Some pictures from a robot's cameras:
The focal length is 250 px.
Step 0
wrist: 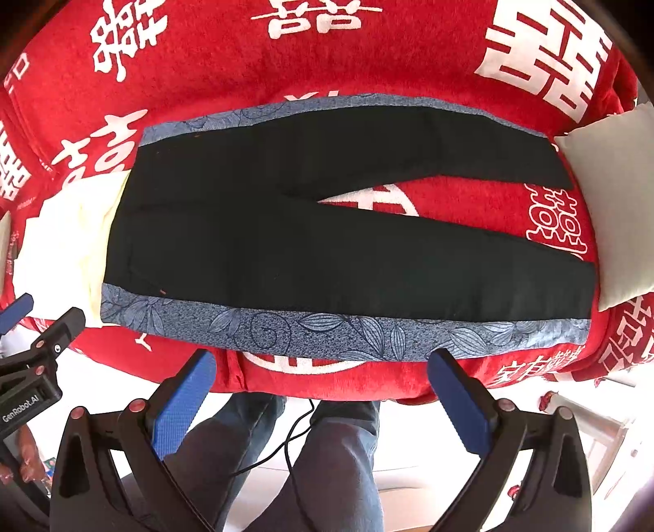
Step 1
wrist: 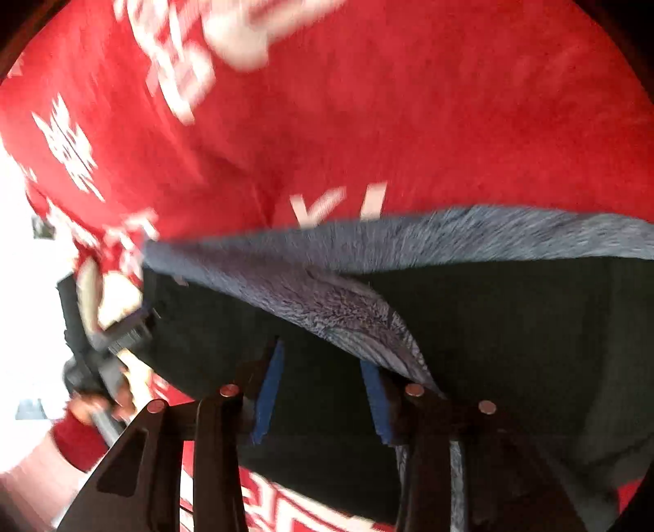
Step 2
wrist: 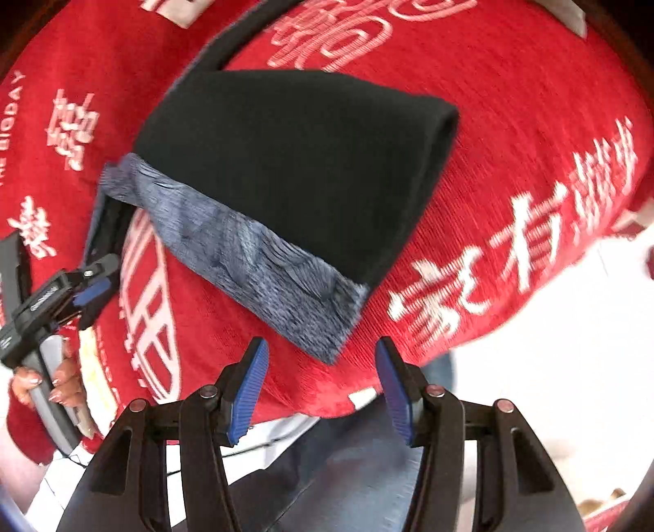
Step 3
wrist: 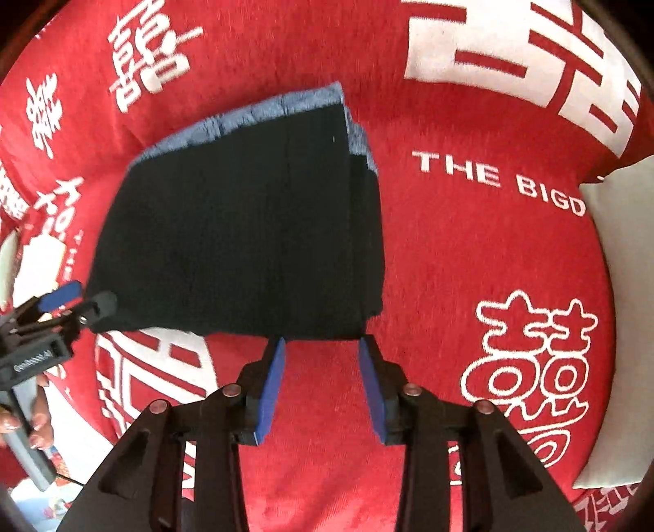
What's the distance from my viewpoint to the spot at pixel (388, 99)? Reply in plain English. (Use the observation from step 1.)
Measured from the camera, the spot at pixel (388, 99) is 10.2 centimeters away.
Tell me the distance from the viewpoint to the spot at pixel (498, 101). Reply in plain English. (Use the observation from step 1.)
Seen from the camera, the spot at pixel (498, 101) lies at a depth of 7.6 centimeters.
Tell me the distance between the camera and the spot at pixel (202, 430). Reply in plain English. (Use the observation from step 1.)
Judging by eye, the spot at pixel (202, 430) is 5.7 centimeters from the camera.
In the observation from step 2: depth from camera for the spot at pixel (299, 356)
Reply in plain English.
Relative to the camera, the spot at pixel (299, 356) sits at a depth of 14.0 centimeters.
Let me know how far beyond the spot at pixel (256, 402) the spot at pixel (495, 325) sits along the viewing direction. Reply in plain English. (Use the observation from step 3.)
The spot at pixel (495, 325) sits deeper in the scene than the spot at pixel (256, 402), by 8.7 centimeters.
